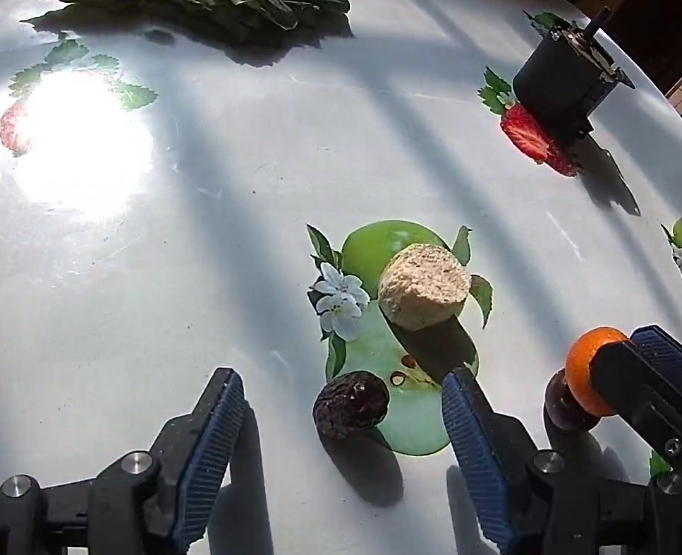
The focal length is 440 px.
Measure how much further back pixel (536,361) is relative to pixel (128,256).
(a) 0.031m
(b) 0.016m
a
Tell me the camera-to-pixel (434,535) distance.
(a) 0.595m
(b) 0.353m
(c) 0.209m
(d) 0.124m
d
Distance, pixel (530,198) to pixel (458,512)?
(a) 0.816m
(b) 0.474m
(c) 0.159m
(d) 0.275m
c
